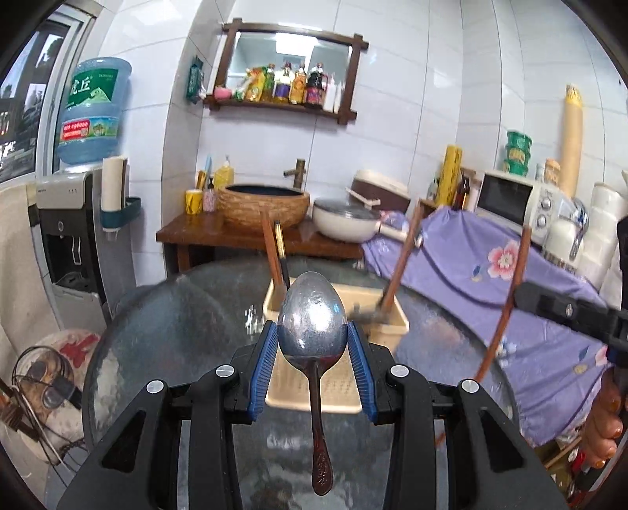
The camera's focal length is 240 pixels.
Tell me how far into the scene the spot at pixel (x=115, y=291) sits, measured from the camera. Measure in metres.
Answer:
0.697 m
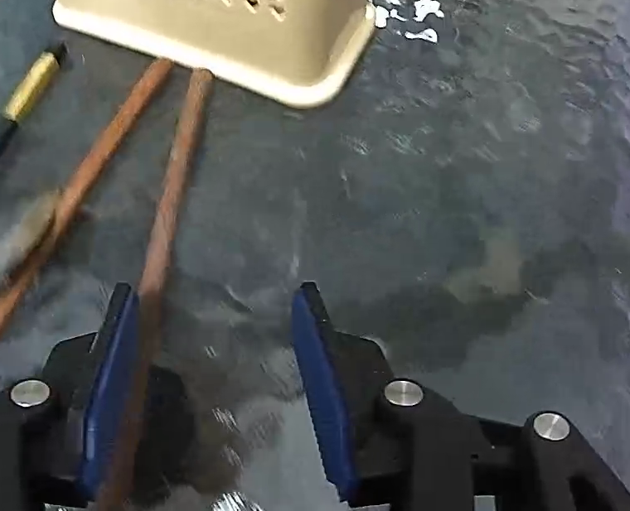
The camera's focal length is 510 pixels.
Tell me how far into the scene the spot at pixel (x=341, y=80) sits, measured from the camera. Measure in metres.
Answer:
0.169 m
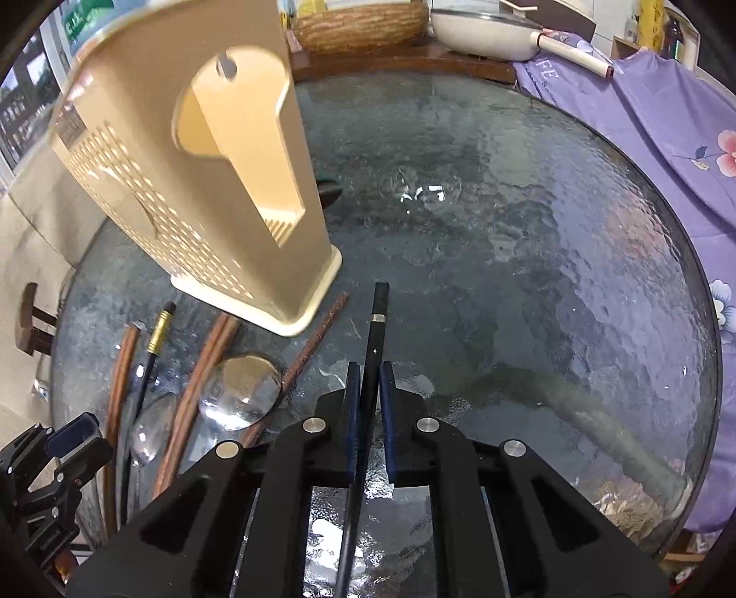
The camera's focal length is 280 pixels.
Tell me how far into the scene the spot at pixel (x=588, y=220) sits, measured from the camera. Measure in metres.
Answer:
0.169 m
